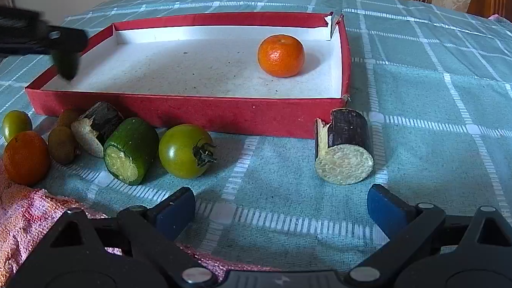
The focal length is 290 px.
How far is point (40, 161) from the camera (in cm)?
15.5
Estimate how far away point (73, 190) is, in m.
0.156
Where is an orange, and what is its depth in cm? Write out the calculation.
Position in the image: (281, 55)
Edges: (257, 56), (305, 56)
Size in the image = 305 - 257 = 48 px
Physical size ≈ 4.5 cm
Depth = focal length * physical size / size in the image = 290 * 4.5 / 48 = 27.2 cm
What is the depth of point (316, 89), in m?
0.251
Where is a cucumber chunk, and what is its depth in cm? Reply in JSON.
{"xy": [132, 151], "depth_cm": 15.7}
